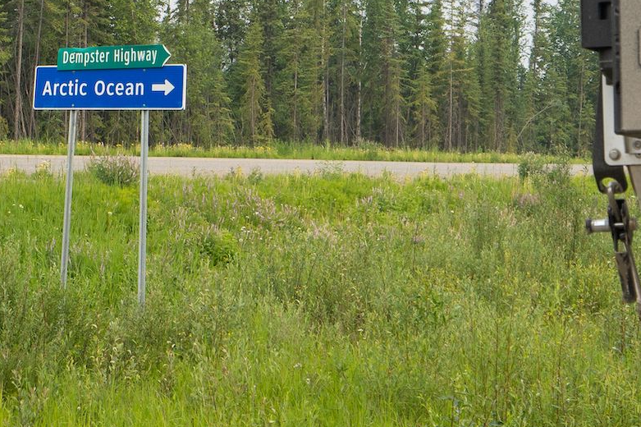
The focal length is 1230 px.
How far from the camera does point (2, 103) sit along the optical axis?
60280 mm

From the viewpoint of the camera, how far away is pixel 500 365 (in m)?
8.42

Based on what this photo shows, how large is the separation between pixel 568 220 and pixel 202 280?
6.15 metres

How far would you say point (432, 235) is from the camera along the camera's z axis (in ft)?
49.0

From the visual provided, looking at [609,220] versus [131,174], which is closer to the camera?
[609,220]

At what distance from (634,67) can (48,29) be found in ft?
196

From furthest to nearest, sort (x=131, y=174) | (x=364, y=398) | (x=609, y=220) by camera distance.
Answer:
(x=131, y=174)
(x=364, y=398)
(x=609, y=220)

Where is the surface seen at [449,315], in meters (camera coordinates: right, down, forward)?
(1.08, 0.86, 10.25)

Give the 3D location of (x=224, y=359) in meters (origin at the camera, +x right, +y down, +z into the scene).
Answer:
(-0.68, 1.04, 8.84)

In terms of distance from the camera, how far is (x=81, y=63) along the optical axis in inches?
444

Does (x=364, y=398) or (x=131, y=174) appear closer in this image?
(x=364, y=398)

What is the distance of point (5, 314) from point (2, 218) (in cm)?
476

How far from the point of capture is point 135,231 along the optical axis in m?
15.1

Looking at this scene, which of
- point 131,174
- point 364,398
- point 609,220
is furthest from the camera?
point 131,174

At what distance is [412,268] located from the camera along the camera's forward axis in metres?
13.1

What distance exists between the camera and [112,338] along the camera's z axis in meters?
9.74

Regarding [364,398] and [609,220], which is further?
[364,398]

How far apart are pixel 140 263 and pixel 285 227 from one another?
5.64 metres

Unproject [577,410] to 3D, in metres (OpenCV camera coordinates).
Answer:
(1.66, 1.28, 7.86)

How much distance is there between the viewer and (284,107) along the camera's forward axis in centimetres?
7785

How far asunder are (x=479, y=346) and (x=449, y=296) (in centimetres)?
248

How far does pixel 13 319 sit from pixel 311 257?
12.4 feet

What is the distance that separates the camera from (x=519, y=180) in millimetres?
21359
